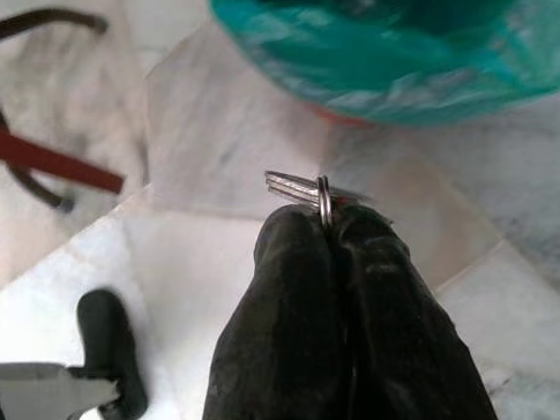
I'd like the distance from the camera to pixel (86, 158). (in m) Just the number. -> 0.702
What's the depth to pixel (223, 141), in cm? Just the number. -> 67.9
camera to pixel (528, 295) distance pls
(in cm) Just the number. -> 63.0
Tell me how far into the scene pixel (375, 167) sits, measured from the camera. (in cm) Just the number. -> 65.4
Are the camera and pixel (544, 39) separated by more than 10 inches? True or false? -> True.
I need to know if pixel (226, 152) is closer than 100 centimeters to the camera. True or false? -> True.
